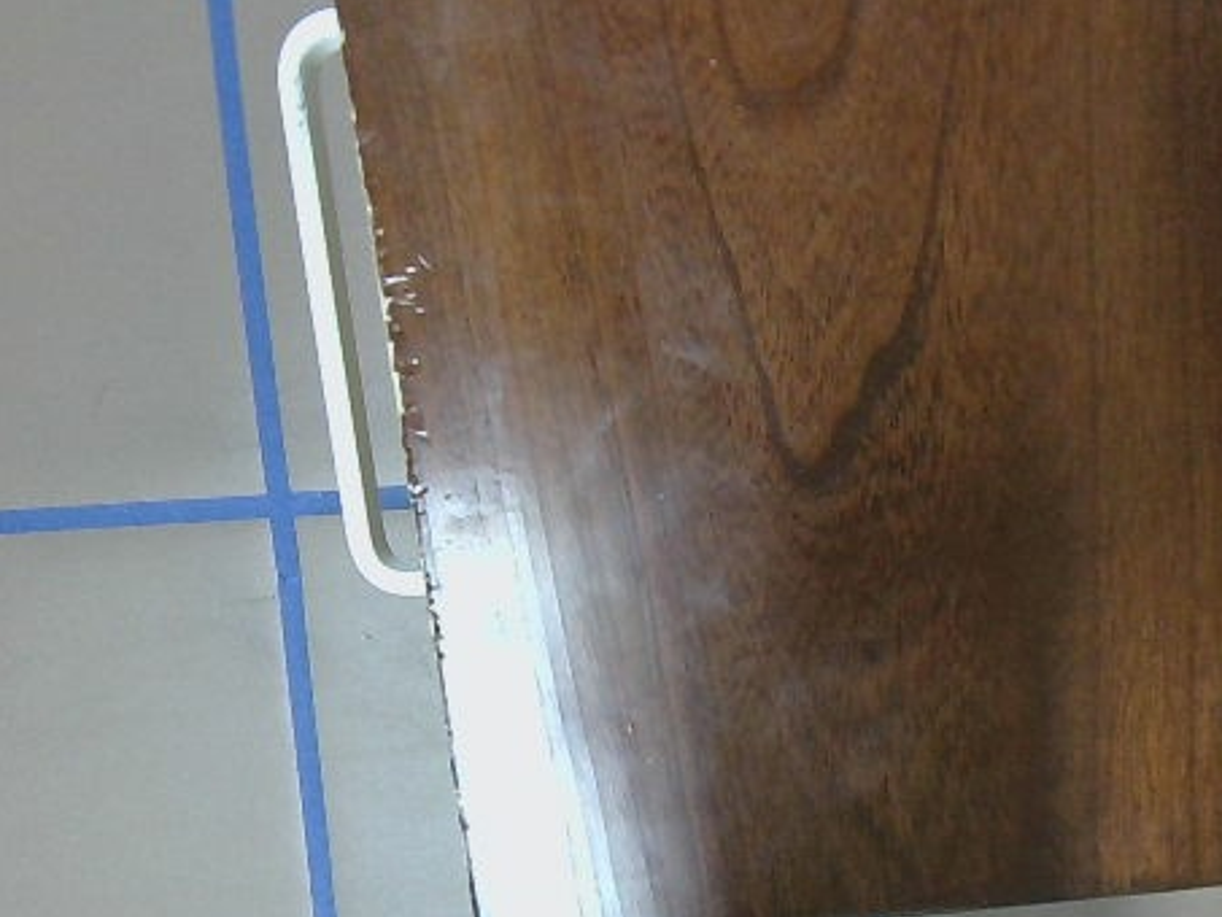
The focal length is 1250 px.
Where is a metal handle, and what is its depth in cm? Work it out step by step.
Pixel: (316, 39)
Edge pixels: (302, 21), (389, 592)
Size in pixels = sqrt((389 - 302)^2 + (592 - 21)^2) = 578 px
Actual size ≈ 16.3 cm
Depth = focal length * actual size / size in pixels = 1250 * 16.3 / 578 = 35.3 cm
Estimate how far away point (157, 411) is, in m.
0.527
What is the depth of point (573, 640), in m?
0.314
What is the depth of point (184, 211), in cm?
51.5
